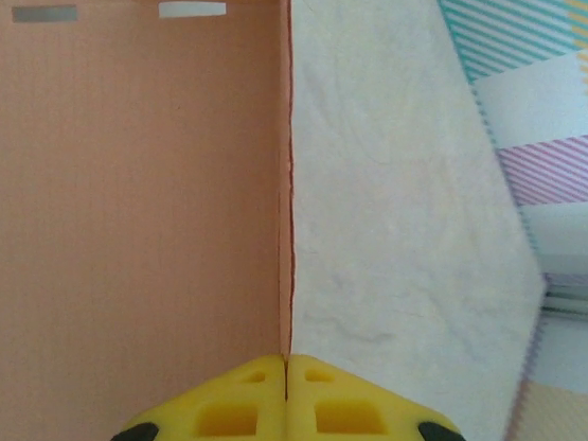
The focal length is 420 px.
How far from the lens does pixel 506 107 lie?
42.2cm

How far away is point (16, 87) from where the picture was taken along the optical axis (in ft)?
0.402

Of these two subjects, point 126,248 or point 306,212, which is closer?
point 126,248

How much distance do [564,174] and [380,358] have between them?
1.010 ft

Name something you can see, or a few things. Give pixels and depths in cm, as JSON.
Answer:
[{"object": "paper box", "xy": [114, 198], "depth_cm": 12.5}]

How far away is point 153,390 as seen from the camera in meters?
0.130

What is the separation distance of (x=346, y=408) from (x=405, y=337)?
0.260m

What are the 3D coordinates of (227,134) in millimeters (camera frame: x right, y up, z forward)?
(-20, 26, 123)

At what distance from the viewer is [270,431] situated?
2.40 inches

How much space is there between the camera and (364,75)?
0.936 feet

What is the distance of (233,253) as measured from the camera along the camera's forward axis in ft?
0.409

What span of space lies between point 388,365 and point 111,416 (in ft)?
0.695

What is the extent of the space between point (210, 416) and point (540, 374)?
57.9 centimetres

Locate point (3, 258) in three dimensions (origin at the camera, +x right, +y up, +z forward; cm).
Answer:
(-9.1, -1.2, 12.6)

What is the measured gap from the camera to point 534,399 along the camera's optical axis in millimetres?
507

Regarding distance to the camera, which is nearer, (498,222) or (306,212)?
(306,212)

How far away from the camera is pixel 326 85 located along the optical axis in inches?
10.16

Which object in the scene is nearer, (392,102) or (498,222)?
(392,102)
